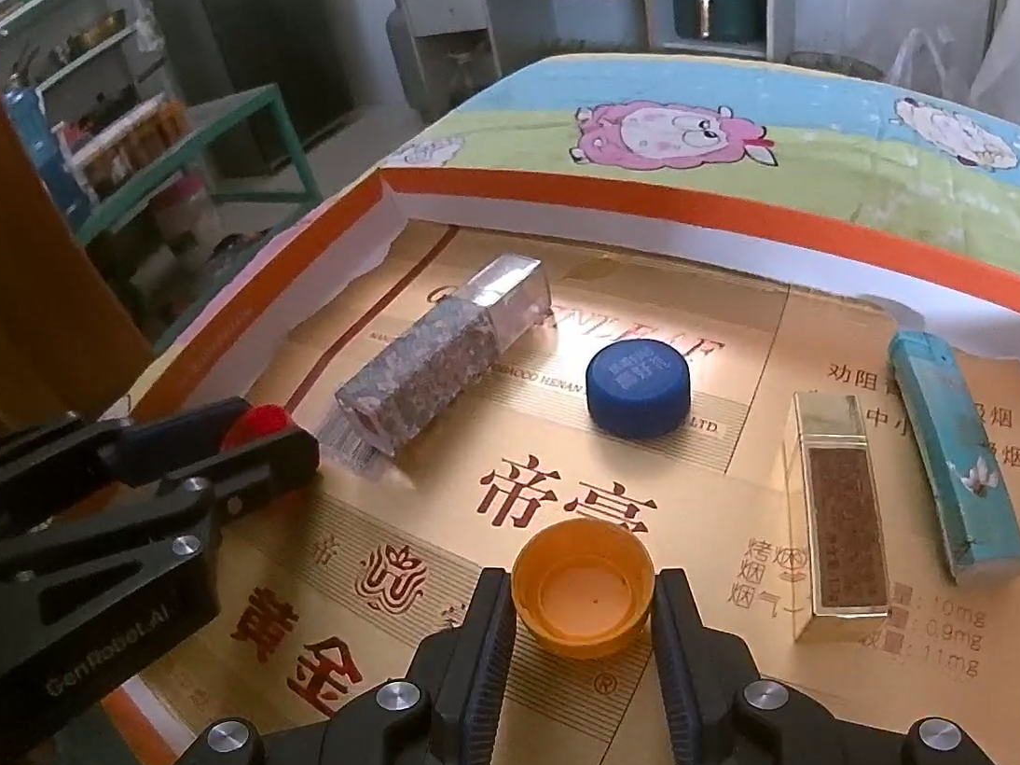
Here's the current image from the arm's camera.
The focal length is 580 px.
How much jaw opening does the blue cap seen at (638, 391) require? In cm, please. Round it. 3 centimeters.
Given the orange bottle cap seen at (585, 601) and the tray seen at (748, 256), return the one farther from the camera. The tray.
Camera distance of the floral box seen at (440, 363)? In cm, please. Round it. 17 centimeters.
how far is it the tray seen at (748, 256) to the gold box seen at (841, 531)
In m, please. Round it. 0.11 meters.
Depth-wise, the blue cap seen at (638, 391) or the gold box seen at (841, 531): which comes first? The gold box.
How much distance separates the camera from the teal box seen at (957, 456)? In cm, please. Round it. 13 centimeters.
